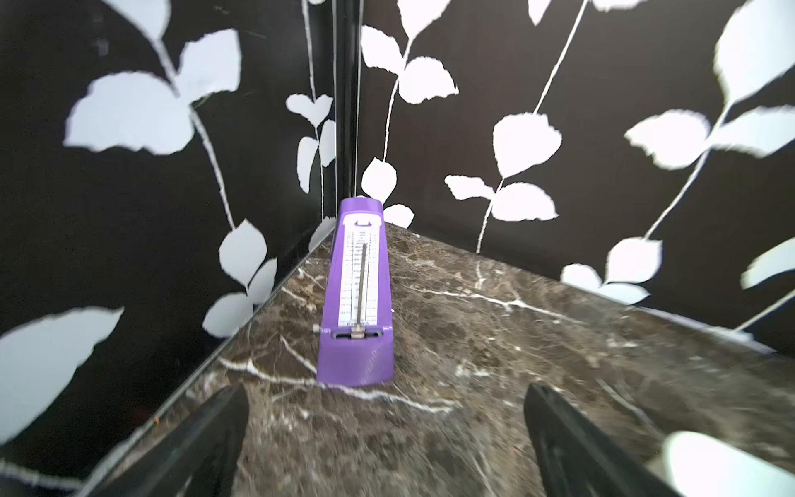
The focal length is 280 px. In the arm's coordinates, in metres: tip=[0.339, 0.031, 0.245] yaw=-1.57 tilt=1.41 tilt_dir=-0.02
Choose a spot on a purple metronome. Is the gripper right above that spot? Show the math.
Purple metronome: at (358, 301)
Where the gripper would land: below the image
Error right in the image ≈ -0.018 m
Error up in the image ≈ 0.150 m
Image right, in the arm's axes = (cos(yaw), sin(yaw)) = (cos(-1.57), sin(-1.57)) = (0.001, -1.000)
Image up, in the arm's axes = (-sin(yaw), cos(yaw)) = (1.000, 0.001)
Move = error right * image right + error up * image up = -0.018 * (0.001, -1.000) + 0.150 * (1.000, 0.001) = (0.150, 0.018) m
Goal = tip + move = (0.339, 0.031) + (0.150, 0.018) = (0.489, 0.049) m
Length of the move = sqrt(0.150^2 + 0.018^2) = 0.151 m
Lined up (within 0.02 m)? 0.151 >= 0.02, so no
